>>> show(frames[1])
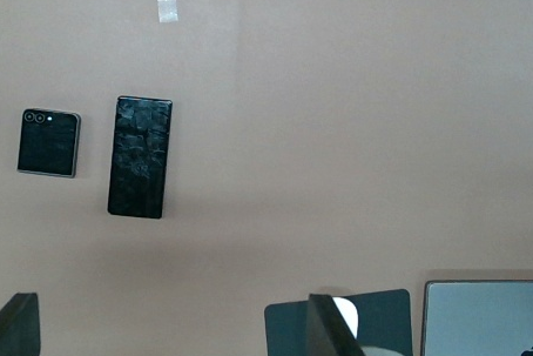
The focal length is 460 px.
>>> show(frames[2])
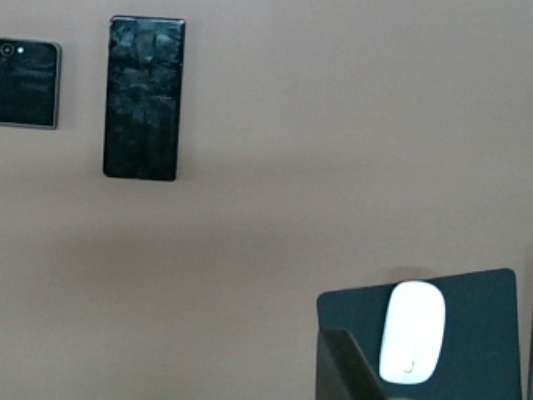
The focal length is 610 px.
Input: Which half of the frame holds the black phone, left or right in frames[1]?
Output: left
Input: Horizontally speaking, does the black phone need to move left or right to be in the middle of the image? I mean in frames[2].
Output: right
